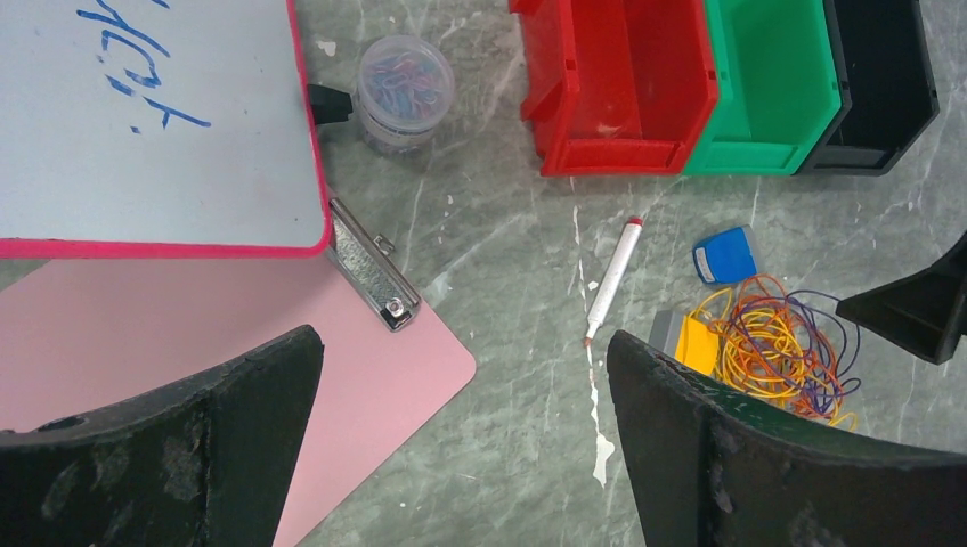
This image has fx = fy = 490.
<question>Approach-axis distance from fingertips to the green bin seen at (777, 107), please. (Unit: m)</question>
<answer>0.308 metres</answer>
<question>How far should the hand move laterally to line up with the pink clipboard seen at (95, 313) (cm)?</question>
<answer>Left: 21.9 centimetres</answer>
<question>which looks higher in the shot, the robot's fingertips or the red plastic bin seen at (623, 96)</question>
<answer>The red plastic bin seen at (623, 96)</answer>
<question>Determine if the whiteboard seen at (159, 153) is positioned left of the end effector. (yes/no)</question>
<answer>Yes</answer>
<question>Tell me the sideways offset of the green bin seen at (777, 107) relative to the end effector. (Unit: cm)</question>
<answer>Right: 26.3 centimetres</answer>
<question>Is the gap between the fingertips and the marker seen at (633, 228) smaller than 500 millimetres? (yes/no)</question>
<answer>Yes</answer>
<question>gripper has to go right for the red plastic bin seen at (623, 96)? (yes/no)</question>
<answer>Yes</answer>
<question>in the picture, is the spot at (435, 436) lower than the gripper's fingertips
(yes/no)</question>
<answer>Yes</answer>
